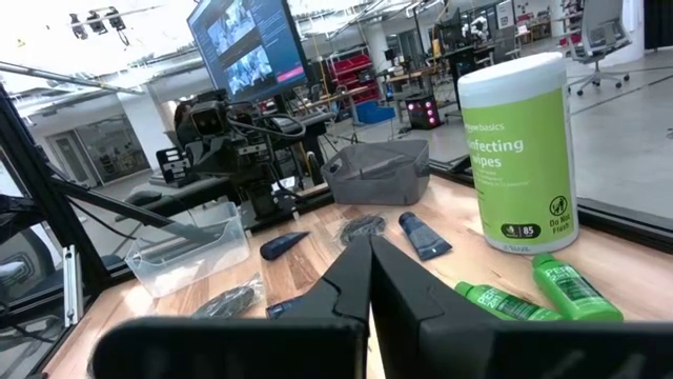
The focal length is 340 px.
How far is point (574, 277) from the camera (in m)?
0.315
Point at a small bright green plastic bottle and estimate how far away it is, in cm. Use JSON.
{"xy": [580, 303], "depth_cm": 28.8}
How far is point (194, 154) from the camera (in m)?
0.539
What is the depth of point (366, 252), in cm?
9.1
